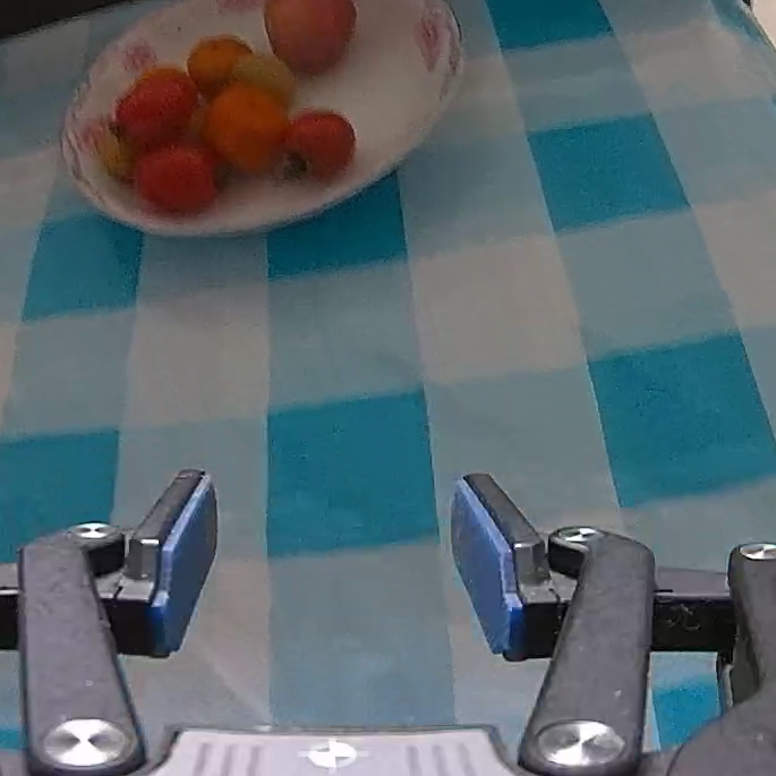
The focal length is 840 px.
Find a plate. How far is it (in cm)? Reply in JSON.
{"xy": [398, 70], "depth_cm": 37.1}
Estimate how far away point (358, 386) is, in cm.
29.5
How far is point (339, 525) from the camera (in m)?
0.265
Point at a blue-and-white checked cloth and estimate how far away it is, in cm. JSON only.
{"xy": [624, 295], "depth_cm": 29.0}
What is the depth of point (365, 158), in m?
0.345
